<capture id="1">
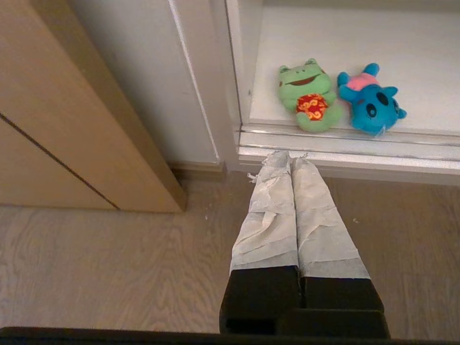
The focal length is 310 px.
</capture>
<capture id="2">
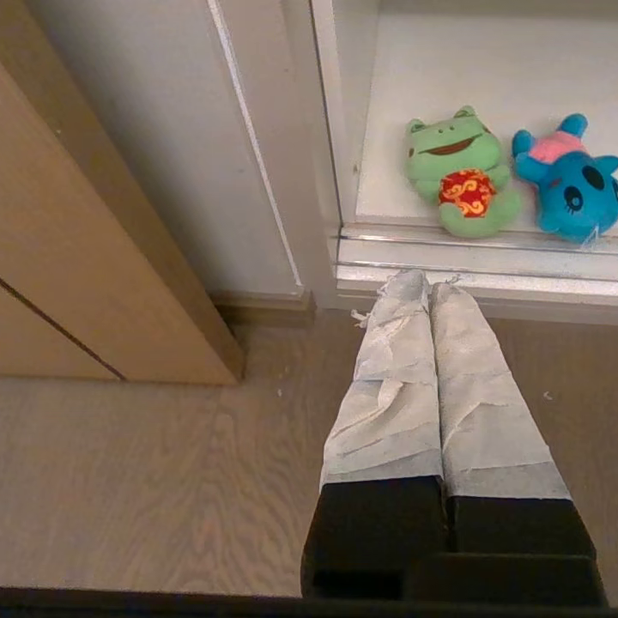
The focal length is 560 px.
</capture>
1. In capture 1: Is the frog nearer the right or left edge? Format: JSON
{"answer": "right"}
